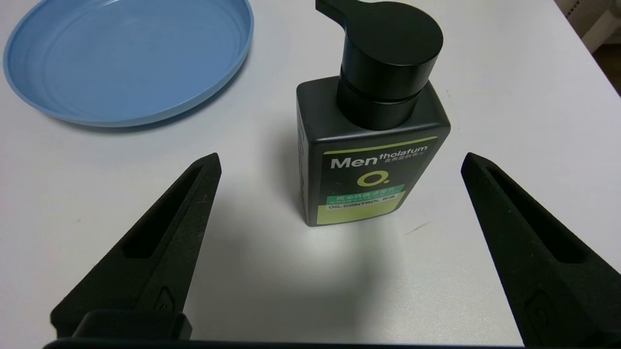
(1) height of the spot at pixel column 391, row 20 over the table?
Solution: 13.6cm
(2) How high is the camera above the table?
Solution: 20.2cm
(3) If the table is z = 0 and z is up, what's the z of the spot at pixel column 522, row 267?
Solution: 12.1cm
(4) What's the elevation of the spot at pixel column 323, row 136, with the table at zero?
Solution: 10.2cm
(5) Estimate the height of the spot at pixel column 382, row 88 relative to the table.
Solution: 12.5cm
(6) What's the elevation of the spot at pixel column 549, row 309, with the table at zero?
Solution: 12.7cm
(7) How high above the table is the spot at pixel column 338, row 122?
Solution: 10.2cm
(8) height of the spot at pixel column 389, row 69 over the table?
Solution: 13.4cm
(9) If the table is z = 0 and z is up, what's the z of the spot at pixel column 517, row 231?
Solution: 12.4cm
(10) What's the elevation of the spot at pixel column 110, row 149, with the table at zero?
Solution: 0.0cm
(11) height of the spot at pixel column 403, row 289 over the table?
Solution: 0.0cm
